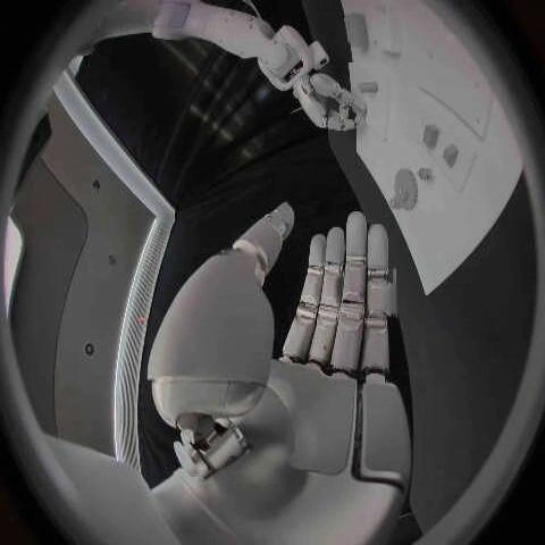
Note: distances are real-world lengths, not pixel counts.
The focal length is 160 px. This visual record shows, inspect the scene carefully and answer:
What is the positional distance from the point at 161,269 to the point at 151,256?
15.4cm

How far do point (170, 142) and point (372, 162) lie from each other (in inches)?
54.71

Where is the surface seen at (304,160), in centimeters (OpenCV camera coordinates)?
(22.2, -67.0, 103.9)

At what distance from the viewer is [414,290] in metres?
0.222

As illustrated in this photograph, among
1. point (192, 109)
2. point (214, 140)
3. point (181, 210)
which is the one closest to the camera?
point (192, 109)

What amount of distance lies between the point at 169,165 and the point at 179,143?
0.233 metres

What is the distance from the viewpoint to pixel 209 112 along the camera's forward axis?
816mm

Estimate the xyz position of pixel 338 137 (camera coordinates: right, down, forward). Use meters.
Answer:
(0.224, -0.379, 0.444)

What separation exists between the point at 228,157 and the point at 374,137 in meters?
1.228

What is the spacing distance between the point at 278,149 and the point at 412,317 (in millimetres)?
1283

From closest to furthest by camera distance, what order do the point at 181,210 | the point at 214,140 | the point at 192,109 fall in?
the point at 192,109 → the point at 214,140 → the point at 181,210

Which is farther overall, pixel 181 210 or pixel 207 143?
pixel 181 210

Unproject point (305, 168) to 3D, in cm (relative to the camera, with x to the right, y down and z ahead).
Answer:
(22.1, -59.7, 101.1)

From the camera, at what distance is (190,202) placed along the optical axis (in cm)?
147.8

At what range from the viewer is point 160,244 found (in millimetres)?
1365

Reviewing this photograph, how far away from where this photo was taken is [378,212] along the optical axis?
0.319 meters

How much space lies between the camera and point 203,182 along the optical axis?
1330mm

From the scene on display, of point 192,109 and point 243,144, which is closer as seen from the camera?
point 192,109

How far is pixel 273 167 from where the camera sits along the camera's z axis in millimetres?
1137

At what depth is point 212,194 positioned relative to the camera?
134.0 centimetres

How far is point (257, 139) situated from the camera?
1047 mm

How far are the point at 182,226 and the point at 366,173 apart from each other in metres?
1.598

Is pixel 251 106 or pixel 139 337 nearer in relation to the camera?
pixel 251 106
